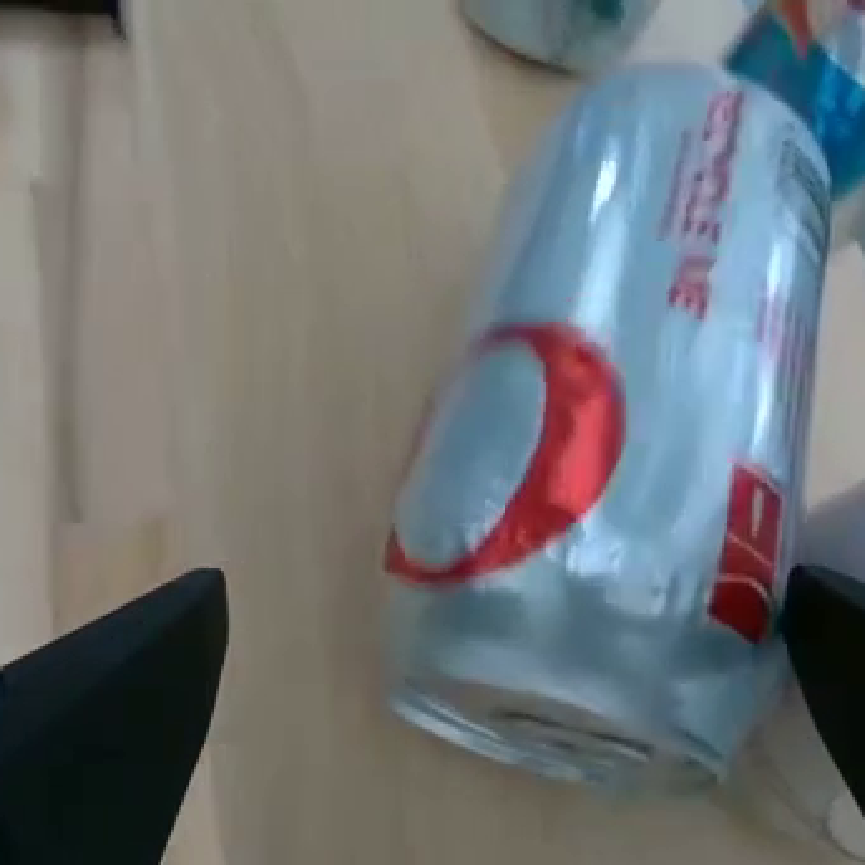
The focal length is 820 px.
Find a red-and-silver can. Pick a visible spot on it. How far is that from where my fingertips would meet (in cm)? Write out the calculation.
Where the fingertips would meet: pixel (514, 597), depth ≈ 10.9 cm
Red-and-silver can: pixel (587, 554), depth ≈ 10.4 cm
Forward = object depth − fingertip depth = 10.4 − 10.9 = -0.5 cm
Right of the fingertips ≈ 0.9 cm
Down from the fingertips ≈ -0.6 cm
Distance = √(forward² + right² + down²) = √((-0.5)² + 0.9² + (-0.6)²) = 1.2 cm
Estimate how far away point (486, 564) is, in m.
0.106
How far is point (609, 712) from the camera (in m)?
0.101
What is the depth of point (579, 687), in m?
0.101
